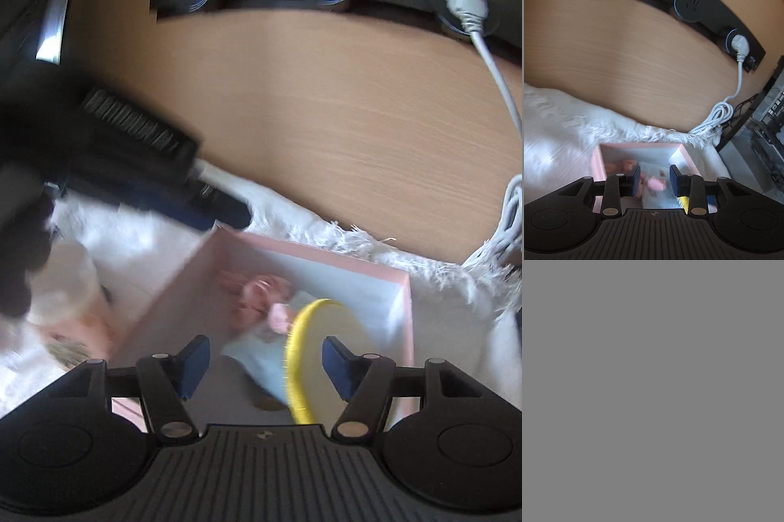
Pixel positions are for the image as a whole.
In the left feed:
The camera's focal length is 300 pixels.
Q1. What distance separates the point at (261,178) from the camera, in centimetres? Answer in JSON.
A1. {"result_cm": 33.9}

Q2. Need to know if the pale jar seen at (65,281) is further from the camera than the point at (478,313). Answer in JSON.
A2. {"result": false}

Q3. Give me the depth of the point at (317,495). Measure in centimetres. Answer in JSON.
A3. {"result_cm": 3.8}

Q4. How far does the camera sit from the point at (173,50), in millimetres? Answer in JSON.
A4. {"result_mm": 288}

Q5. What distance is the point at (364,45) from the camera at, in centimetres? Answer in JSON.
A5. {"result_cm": 21.2}

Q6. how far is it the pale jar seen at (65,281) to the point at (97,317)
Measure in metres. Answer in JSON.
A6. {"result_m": 0.055}

